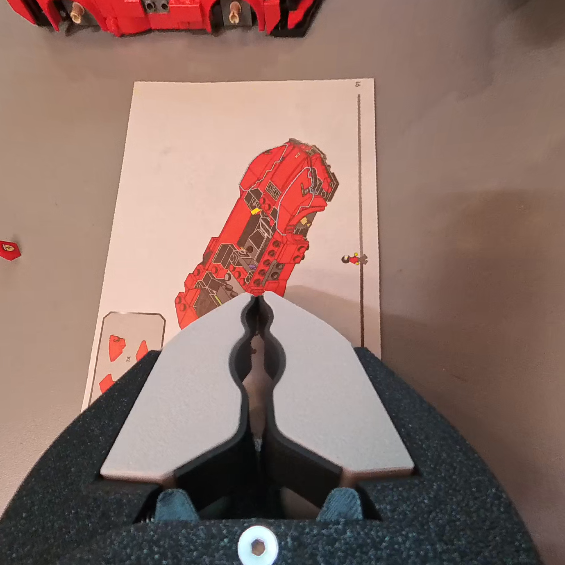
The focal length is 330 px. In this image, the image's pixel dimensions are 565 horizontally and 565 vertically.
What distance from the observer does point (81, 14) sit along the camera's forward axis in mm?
190

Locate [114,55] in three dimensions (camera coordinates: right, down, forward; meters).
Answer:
(-0.096, -0.126, 0.196)

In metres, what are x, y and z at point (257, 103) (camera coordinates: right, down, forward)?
(-0.014, -0.091, 0.183)

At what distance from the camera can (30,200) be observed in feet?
0.541

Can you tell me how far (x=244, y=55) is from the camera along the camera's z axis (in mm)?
194

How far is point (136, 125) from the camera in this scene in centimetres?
17.9

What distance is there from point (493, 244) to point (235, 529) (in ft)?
0.514

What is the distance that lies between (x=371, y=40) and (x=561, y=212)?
0.128 metres

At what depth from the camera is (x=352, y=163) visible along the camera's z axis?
170 mm

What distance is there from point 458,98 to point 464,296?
0.102 m

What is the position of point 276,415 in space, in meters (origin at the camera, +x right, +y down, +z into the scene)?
(-0.001, 0.031, 0.073)

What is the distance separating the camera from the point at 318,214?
161 millimetres

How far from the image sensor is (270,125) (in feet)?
0.585

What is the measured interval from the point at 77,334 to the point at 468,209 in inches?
7.36

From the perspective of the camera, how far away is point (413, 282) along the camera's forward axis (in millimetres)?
150

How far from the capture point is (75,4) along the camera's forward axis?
0.611 ft

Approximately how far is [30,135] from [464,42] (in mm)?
234
